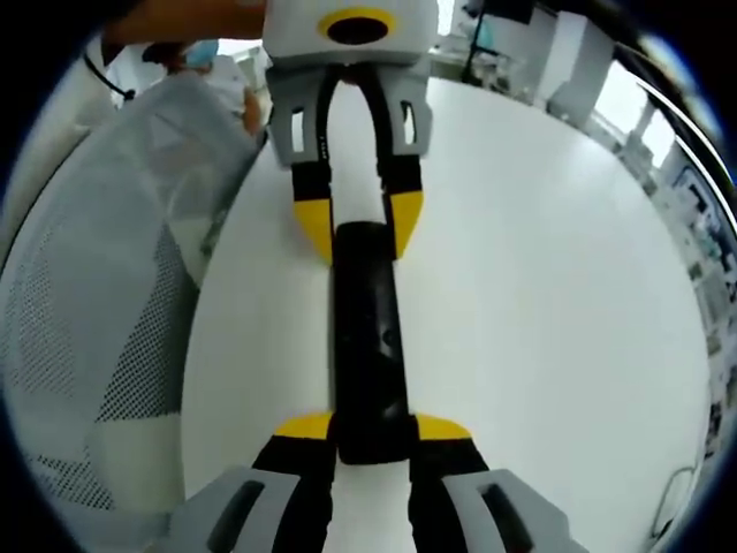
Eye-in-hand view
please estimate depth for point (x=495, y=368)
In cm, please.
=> Around 13.4 centimeters.
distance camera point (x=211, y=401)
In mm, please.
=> The depth is 117 millimeters.
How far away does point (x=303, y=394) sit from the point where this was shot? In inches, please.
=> That's 4.9 inches.
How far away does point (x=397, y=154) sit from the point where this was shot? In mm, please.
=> It's about 120 millimeters away.
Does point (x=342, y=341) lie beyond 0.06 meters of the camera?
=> yes
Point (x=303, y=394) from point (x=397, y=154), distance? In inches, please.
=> About 5.7 inches.
